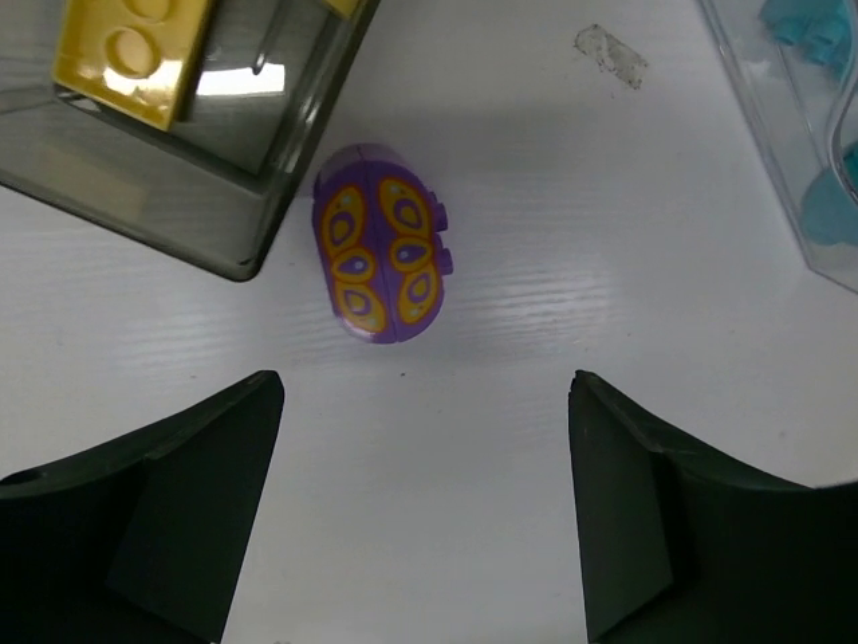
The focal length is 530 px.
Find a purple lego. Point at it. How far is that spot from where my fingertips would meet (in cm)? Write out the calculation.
Where the fingertips would meet: pixel (407, 386), depth ≈ 14.9 cm
Purple lego: pixel (380, 222), depth ≈ 16.4 cm
Forward = object depth - fingertip depth = 16.4 - 14.9 = 1.5 cm
Right of the fingertips ≈ -0.9 cm
Down from the fingertips ≈ -4.9 cm
Distance = sqrt(forward^2 + right^2 + down^2) = sqrt(1.5^2 + (-0.9)^2 + (-4.9)^2) = 5.2 cm
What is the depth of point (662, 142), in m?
0.199
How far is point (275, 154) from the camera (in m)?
0.179
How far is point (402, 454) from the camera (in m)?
0.250
